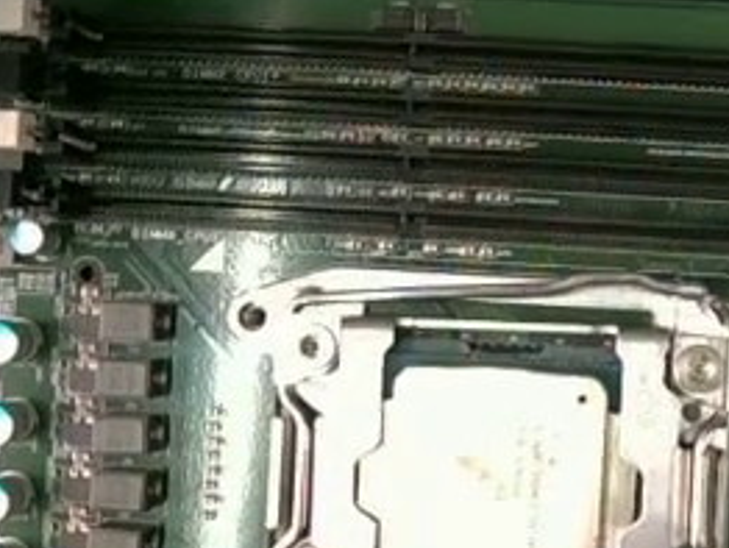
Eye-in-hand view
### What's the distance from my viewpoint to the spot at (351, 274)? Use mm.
approx. 206mm

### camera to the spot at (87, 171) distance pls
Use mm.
approx. 214mm

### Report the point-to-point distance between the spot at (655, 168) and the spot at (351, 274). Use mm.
approx. 58mm

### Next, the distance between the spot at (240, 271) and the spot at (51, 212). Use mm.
approx. 35mm

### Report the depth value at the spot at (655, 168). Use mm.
approx. 195mm

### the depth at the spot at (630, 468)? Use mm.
approx. 189mm

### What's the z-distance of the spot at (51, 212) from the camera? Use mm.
approx. 210mm

